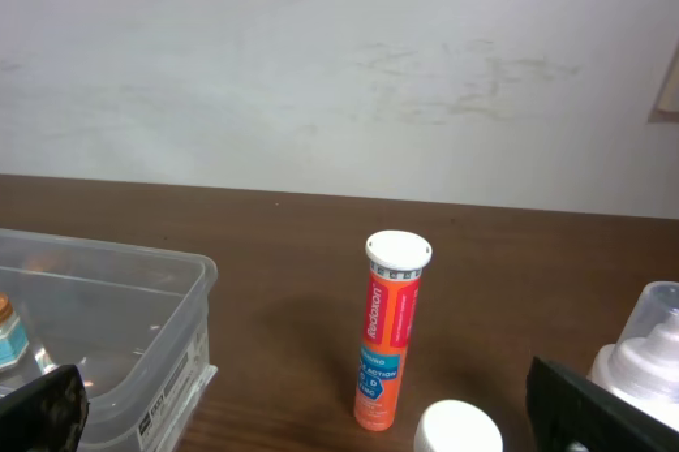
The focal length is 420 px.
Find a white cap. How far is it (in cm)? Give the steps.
Location: (456, 435)
Edges: (416, 434), (499, 434)
Size in the image = 499 - 416 = 83 px
Actual size ≈ 3.0 cm
Distance = focal length · actual size / size in the image = 420 · 3.0 / 83 = 15.2 cm
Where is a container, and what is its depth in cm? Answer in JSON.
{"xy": [399, 252], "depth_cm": 22.0}
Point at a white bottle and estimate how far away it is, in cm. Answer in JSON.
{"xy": [648, 369], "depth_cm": 18.1}
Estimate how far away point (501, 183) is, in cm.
56.6
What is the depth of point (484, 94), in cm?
51.8
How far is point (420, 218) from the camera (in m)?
0.554
